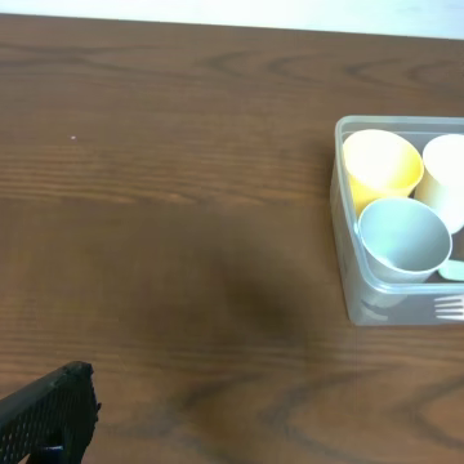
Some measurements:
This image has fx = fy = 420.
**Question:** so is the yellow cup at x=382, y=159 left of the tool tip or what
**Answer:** No

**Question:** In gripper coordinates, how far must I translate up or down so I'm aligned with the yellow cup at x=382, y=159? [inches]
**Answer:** You'd move 1.5in down.

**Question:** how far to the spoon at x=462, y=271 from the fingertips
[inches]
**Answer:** I'd put it at 14.7in.

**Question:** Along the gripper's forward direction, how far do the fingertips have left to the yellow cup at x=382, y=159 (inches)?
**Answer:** About 13.2in along the axis.

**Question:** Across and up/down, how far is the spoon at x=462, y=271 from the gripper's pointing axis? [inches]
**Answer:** Go 6.8in right and 5.7in down.

